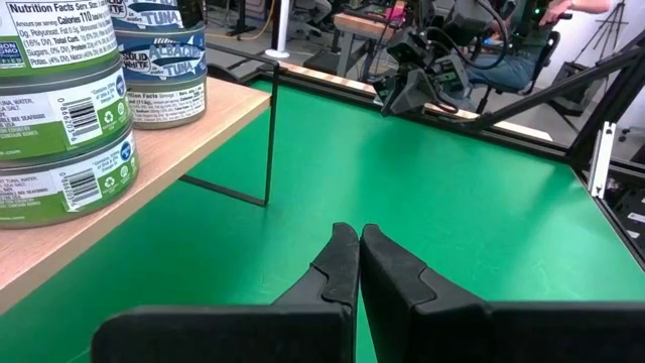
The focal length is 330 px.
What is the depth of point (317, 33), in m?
4.931
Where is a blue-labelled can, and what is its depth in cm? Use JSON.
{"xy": [164, 55], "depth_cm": 21.2}
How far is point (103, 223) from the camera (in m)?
0.166
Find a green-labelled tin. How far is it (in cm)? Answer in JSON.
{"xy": [52, 192], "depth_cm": 14.5}
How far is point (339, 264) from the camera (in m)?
0.074
